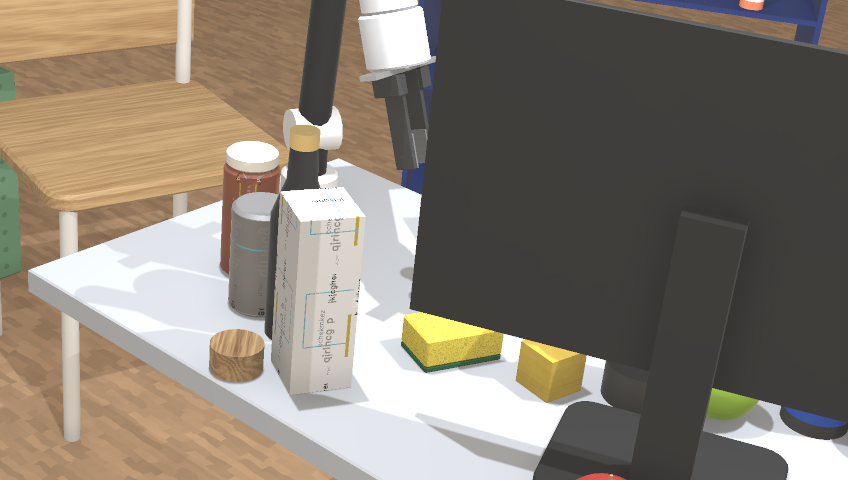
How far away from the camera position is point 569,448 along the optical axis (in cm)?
133.2

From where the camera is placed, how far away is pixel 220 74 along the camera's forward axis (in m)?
4.02

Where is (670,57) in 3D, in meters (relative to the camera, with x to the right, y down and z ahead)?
(0.202, -0.150, 1.153)

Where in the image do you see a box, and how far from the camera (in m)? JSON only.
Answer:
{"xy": [316, 289], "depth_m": 1.340}

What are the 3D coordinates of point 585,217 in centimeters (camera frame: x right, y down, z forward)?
(14.2, -2.0, 123.6)

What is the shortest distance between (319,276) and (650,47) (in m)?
0.39

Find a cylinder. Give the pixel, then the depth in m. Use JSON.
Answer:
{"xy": [236, 355], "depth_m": 1.387}

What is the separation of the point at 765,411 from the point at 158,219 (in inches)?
77.62

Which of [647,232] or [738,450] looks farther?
[738,450]

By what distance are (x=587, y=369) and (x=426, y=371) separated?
17.4 centimetres

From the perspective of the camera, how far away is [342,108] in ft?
12.70

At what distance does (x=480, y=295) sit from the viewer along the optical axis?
1.30 m

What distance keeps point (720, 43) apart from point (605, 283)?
244mm

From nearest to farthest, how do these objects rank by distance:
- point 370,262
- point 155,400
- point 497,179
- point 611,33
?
point 611,33, point 497,179, point 370,262, point 155,400

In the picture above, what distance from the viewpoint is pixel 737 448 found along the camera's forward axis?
1.36 meters

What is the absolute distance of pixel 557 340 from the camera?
50.98 inches

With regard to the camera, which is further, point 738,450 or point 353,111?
point 353,111

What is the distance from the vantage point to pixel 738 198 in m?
1.18

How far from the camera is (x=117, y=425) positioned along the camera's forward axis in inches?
95.95
